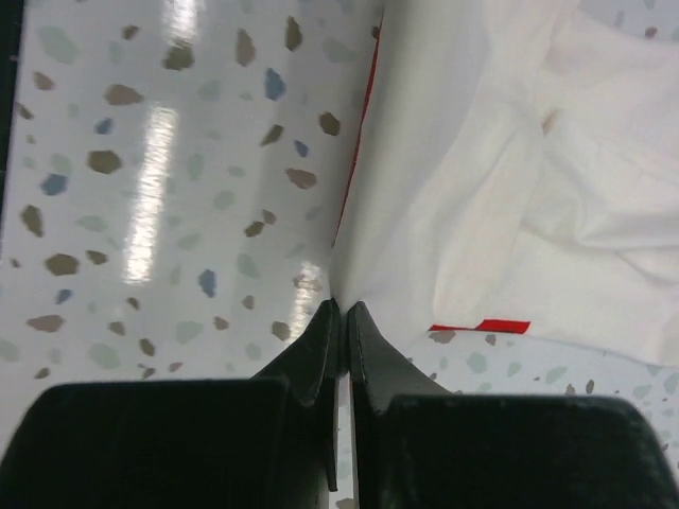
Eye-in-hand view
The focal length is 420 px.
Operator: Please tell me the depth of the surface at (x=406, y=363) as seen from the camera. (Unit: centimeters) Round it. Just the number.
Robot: 9
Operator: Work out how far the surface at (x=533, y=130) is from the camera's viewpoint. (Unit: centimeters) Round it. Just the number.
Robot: 28
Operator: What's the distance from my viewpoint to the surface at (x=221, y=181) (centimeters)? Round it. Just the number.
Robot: 27
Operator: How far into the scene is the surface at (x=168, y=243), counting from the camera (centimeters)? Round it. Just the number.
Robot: 27
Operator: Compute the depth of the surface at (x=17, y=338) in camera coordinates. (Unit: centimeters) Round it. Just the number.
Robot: 26
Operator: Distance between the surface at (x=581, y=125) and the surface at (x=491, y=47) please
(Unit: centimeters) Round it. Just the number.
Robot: 9
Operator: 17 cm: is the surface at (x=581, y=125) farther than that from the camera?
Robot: Yes.
